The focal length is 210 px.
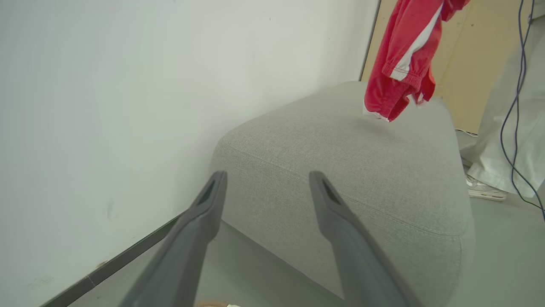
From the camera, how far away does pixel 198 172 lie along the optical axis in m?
0.64

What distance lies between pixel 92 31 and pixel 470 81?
199.5 cm

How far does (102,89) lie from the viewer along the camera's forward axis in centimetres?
36.6

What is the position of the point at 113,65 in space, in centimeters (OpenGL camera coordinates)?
(-28.6, 15.3, -36.6)

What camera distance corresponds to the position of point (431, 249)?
282 mm

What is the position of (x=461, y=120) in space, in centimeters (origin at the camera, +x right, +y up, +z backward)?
(140.4, 21.7, -149.3)

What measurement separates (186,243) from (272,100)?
0.77 meters

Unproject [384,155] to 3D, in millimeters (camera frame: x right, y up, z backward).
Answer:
(215, -11, -396)

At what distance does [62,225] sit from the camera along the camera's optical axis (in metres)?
0.39

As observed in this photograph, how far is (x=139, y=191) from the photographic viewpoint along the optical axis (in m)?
0.50

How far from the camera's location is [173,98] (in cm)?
48.3

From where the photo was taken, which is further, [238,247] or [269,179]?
[238,247]

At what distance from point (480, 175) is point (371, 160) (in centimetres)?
83.6

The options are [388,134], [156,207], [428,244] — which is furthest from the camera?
[156,207]

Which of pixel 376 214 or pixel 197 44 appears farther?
pixel 197 44

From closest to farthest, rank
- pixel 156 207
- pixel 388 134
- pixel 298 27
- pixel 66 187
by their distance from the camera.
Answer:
pixel 66 187, pixel 388 134, pixel 156 207, pixel 298 27

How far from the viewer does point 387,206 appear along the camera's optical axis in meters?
0.32

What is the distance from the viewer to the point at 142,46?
15.39 inches

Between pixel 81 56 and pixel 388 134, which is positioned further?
pixel 388 134

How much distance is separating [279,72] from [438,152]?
556 millimetres

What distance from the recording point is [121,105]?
40.0 cm

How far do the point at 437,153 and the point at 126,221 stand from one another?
28.50 inches

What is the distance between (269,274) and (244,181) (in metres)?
0.28
